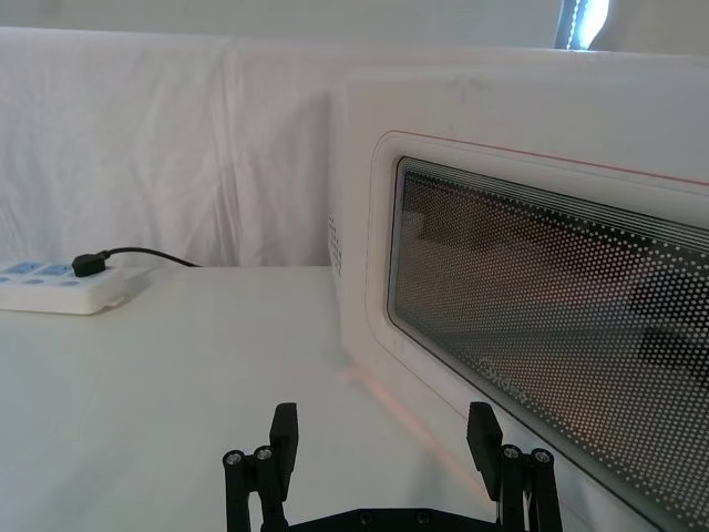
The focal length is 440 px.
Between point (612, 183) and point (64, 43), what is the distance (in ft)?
2.228

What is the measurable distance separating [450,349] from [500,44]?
31.45 inches

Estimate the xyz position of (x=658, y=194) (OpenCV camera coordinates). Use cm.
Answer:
(10.5, -2.5, 15.2)

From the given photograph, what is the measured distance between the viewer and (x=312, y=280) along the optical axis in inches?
23.11

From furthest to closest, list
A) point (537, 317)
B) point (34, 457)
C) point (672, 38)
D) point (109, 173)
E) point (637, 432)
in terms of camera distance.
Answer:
point (672, 38) > point (109, 173) > point (34, 457) > point (537, 317) > point (637, 432)

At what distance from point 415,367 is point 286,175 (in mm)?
437

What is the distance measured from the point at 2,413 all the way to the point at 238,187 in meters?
0.407

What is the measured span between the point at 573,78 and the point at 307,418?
27.9cm

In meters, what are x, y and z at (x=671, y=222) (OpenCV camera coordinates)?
(0.109, -0.015, 0.152)

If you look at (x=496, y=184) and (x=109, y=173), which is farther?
(x=109, y=173)

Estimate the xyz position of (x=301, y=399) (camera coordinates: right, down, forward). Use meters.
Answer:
(-0.046, 0.108, 0.354)

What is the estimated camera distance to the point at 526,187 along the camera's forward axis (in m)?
0.202

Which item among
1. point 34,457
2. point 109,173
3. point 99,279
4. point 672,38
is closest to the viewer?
point 34,457

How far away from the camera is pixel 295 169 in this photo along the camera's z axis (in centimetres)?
65.4

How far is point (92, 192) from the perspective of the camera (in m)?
0.632

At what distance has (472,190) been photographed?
233 millimetres

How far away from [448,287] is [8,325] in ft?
1.510

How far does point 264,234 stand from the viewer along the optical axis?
68.4 cm

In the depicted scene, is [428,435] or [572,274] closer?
[572,274]

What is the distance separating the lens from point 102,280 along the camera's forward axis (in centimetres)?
48.8

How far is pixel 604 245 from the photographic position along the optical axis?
0.175 meters

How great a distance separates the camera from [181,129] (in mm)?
615

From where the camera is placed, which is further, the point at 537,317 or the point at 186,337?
the point at 186,337
